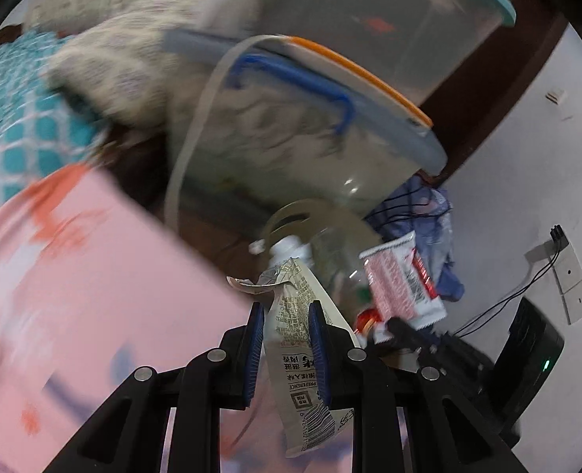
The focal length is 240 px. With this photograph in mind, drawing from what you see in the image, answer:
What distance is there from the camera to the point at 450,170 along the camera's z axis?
932 mm

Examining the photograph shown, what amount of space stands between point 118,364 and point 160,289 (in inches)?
3.48

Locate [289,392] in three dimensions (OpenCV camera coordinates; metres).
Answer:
(-0.001, 0.084, 0.111)

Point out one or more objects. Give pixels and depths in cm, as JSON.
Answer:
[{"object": "pale wrapper", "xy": [298, 342], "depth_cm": 11.9}, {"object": "red-and-white wrapper", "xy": [399, 287], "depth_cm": 20.1}, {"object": "bin", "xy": [312, 215], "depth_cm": 39.4}]

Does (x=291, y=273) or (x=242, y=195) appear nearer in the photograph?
(x=291, y=273)

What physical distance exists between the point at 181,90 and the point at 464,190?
1.07 metres

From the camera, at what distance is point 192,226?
1.674 ft

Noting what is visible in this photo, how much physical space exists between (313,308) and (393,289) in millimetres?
126

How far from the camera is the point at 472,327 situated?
0.57m

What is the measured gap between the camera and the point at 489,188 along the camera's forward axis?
71.1 centimetres

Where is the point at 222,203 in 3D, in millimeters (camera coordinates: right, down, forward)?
(-134, -65, 461)

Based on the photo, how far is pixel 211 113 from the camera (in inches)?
12.23

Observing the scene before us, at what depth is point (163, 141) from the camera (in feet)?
1.43

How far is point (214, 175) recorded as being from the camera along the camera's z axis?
40.5cm

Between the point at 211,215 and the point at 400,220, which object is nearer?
the point at 211,215

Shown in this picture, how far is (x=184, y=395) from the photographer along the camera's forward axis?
2.17 inches

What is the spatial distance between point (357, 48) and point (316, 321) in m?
0.35

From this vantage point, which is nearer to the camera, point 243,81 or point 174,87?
point 243,81
